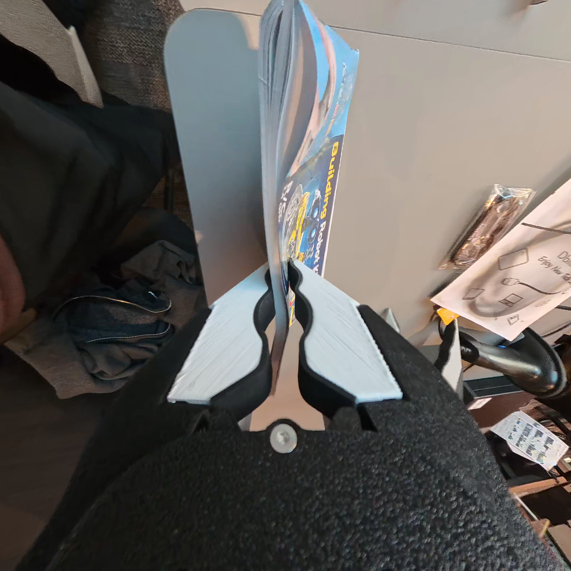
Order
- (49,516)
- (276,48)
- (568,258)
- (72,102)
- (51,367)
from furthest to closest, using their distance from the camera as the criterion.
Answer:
(49,516), (51,367), (72,102), (568,258), (276,48)

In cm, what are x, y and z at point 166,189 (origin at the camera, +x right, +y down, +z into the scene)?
(-39.2, -31.8, 79.3)

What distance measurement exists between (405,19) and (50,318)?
0.63 m

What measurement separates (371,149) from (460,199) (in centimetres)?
10.4

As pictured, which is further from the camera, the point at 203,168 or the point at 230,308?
the point at 203,168

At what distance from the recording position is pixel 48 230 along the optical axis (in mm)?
214

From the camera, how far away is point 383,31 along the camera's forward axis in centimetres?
19.8

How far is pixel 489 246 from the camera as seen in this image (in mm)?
250

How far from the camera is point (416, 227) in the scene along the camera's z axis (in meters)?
0.23

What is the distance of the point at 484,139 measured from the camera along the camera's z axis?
18.7cm

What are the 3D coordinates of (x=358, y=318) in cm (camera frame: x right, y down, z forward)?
(2.7, 1.3, 9.1)

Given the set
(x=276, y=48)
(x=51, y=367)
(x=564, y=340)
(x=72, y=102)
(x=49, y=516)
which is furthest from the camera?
(x=49, y=516)

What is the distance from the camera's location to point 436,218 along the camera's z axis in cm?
22.5

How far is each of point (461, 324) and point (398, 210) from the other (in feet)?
0.77

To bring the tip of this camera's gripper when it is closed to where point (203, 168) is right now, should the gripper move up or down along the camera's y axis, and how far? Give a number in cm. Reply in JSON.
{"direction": "up", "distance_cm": 6.7}

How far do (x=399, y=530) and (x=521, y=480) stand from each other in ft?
10.25

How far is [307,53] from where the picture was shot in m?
0.08

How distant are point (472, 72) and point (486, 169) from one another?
7.7 cm

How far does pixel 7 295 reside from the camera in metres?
0.18

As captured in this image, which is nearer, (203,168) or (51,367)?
(203,168)

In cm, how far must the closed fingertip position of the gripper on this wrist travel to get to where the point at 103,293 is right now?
50.7

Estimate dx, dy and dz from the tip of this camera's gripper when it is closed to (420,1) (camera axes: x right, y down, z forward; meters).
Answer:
(0.108, -0.213, 0.038)

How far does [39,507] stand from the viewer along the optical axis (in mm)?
466

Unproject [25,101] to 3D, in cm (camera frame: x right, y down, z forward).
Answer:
(-22.2, -15.7, 20.5)

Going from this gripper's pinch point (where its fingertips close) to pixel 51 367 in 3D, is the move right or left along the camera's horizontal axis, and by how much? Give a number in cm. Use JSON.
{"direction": "left", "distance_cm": 37.9}

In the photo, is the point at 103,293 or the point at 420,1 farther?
the point at 103,293

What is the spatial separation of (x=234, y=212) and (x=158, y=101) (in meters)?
0.79
